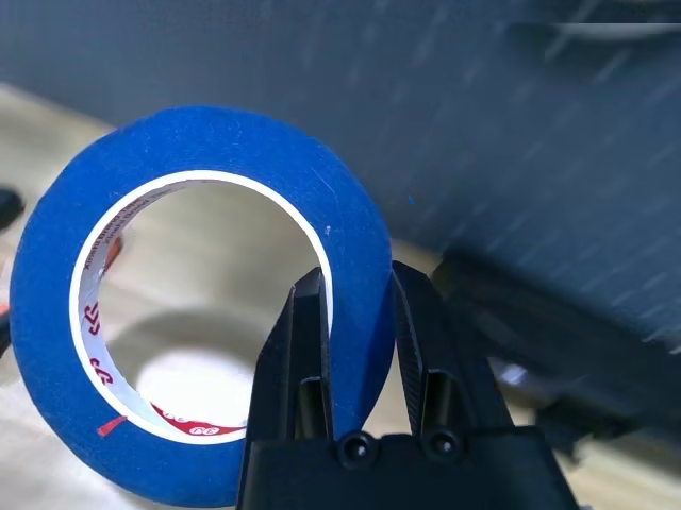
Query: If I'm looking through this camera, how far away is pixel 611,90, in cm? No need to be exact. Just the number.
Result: 20
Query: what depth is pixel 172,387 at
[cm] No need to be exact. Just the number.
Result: 22
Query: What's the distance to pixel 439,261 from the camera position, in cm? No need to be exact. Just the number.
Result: 31
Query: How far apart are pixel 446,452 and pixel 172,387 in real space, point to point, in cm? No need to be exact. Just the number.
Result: 19
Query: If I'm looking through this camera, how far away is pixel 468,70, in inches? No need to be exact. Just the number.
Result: 8
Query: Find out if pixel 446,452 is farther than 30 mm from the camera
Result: Yes
